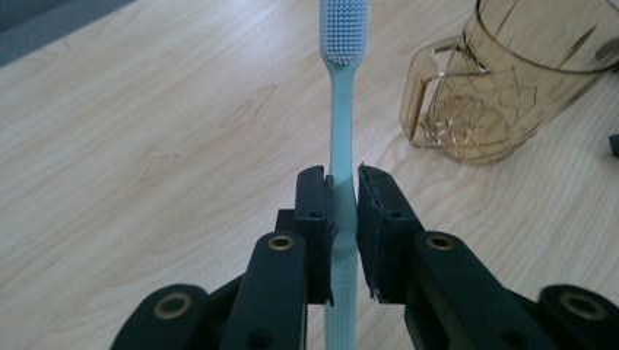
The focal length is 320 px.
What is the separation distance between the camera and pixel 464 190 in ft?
0.76

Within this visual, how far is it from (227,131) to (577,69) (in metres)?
0.24

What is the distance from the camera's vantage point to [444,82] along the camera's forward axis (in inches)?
7.72

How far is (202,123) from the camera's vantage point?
25.6cm

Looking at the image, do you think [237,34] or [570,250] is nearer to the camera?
[570,250]

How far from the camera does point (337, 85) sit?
0.10m

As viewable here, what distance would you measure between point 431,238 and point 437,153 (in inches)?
7.33

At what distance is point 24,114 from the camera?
10.20 inches

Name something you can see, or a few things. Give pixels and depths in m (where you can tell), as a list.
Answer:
- amber glass mug (504, 80)
- toothbrush (340, 110): 0.104 m

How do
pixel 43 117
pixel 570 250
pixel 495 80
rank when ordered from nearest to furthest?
pixel 495 80 < pixel 570 250 < pixel 43 117

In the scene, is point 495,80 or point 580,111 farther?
point 580,111

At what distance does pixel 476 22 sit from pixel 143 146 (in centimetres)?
23.9

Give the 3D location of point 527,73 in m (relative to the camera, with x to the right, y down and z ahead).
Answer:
(0.107, -0.050, 0.155)

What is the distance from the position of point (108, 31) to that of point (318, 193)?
324 millimetres

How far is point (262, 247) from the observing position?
0.232 feet

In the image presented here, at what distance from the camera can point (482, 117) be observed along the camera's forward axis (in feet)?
0.64

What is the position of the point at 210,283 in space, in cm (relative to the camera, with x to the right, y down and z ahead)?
(-6.2, 6.9, 20.0)

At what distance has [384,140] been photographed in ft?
0.82
